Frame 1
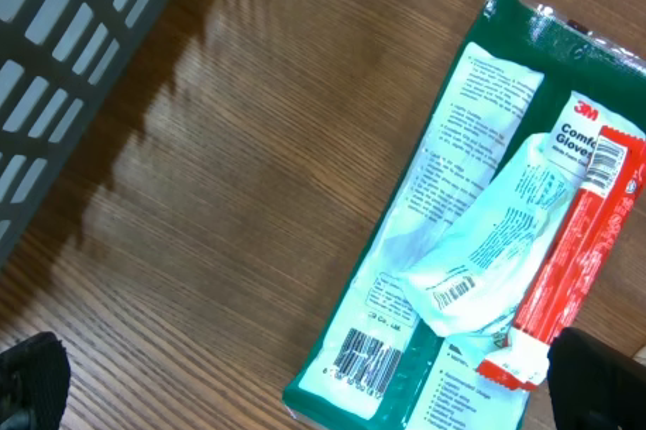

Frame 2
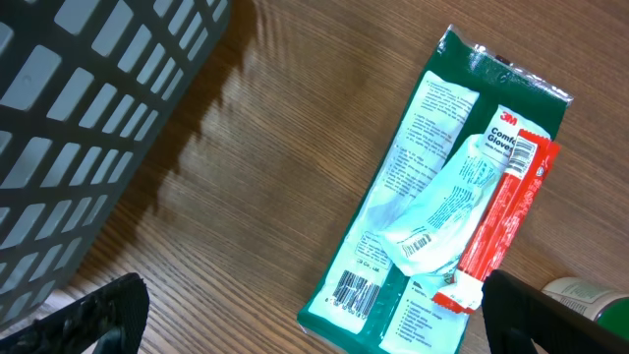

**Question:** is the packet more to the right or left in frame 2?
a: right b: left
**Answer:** a

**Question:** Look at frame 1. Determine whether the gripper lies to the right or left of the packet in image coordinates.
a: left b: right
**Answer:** a

